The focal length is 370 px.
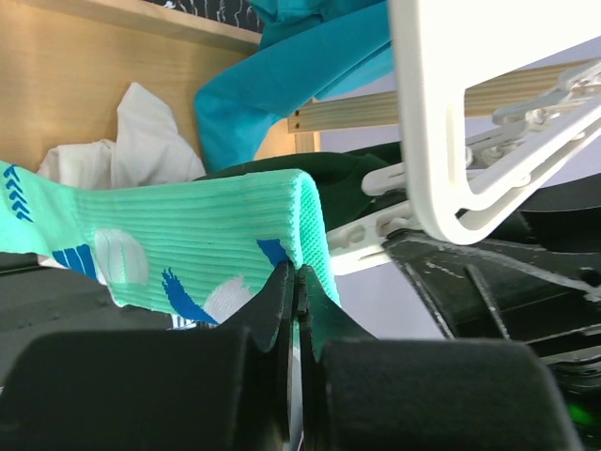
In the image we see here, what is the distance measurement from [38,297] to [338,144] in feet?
1.758

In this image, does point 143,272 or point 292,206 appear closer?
point 292,206

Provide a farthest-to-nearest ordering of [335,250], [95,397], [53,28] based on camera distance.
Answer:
[53,28] → [335,250] → [95,397]

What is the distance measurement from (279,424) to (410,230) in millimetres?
97

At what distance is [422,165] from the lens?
0.096 metres

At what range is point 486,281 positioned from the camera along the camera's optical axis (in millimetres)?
152

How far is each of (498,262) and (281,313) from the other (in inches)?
3.88

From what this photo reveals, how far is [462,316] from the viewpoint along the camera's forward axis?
170mm

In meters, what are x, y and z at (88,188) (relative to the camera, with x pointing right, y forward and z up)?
(-0.229, 0.390, 0.043)

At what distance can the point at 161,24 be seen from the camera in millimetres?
450

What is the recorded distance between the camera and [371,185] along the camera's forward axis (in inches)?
6.90

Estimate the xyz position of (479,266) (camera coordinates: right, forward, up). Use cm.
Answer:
(7.1, 14.7, -1.5)

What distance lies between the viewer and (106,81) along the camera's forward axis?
0.436 m

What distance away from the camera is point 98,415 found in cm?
3.0

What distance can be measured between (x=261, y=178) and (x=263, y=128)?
454 mm

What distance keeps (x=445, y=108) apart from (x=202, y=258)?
130 millimetres

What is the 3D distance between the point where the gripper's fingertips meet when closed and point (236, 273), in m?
0.034

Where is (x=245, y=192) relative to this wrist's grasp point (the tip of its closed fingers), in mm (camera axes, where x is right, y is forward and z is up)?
(-21, 3, 35)

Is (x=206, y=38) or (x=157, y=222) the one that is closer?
(x=157, y=222)

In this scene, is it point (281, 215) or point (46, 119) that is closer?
point (281, 215)

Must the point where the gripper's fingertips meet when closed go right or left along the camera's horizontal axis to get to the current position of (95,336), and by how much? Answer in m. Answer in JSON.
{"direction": "left", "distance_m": 0.018}

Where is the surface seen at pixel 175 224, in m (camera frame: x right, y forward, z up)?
(-0.063, 0.182, 0.002)

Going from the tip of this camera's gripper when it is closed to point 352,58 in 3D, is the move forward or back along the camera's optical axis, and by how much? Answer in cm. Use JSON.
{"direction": "forward", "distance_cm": 20.9}

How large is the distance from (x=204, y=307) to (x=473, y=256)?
126 mm

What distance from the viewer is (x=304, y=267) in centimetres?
13.7

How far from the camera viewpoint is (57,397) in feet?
0.100

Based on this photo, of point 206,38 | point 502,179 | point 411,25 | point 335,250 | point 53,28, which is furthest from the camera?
point 206,38
